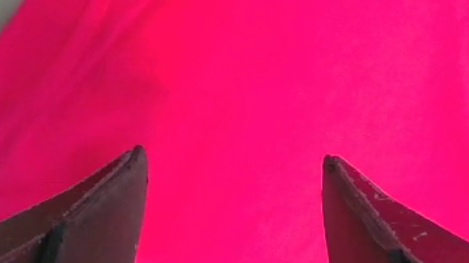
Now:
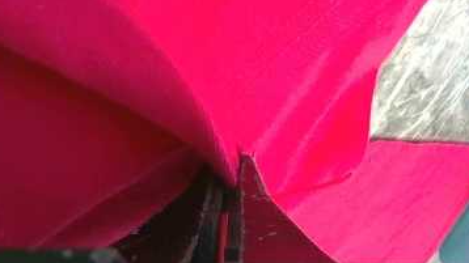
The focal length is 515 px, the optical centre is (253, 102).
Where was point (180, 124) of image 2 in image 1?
out of view
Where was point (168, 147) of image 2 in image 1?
out of view
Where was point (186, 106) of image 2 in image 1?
out of view
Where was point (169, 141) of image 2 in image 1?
out of view
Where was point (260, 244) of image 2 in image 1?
on the gripper
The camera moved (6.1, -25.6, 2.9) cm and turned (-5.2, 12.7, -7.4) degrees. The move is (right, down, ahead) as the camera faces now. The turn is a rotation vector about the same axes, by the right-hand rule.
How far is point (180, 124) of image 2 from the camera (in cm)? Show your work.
Match in image 1: out of view, so can't triangulate
Depth by eye ≈ 11.6 cm
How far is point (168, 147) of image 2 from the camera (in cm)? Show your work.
Match in image 1: out of view, so can't triangulate
Depth by eye ≈ 12.4 cm
